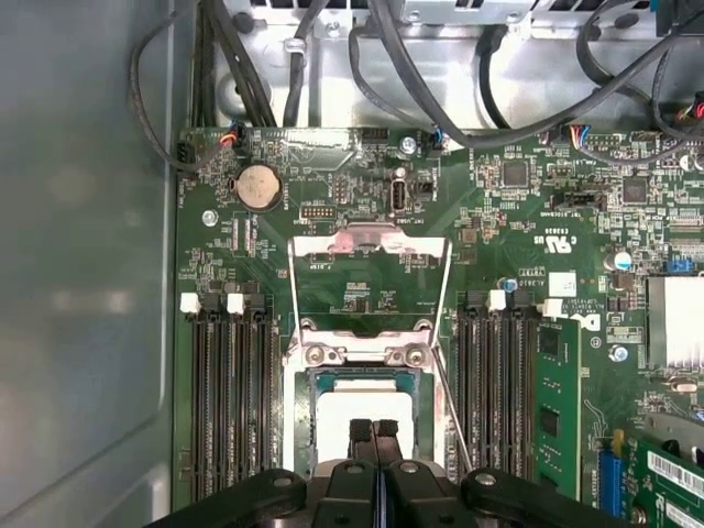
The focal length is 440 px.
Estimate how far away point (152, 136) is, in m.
0.175
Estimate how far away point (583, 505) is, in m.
0.094
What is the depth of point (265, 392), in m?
0.204
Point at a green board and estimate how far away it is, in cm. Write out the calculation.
Pixel: (514, 224)
Endpoints: (175, 317), (646, 323)
Size in the image = √((646 - 175)² + (323 - 317)²) = 471 px
True size ≈ 22.4 cm
Distance from the camera = focal length × true size / size in the image = 440 × 22.4 / 471 = 20.9 cm
